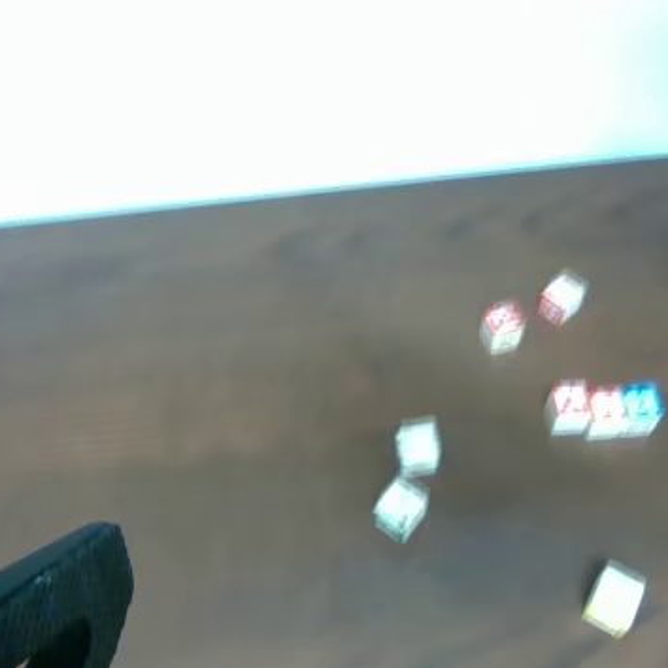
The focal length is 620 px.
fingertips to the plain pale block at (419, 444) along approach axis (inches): 13.8
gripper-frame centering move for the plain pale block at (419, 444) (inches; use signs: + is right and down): [0.5, 9.1]
